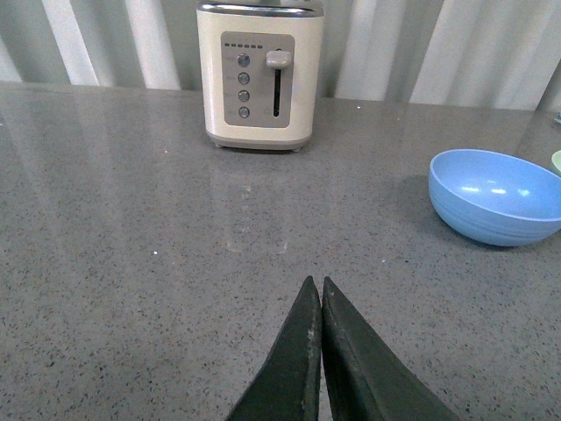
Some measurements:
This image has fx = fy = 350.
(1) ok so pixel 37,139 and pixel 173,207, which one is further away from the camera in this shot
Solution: pixel 37,139
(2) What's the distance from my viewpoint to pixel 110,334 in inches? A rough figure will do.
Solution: roughly 9 inches
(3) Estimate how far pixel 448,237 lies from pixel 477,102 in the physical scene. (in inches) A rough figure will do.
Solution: roughly 21 inches
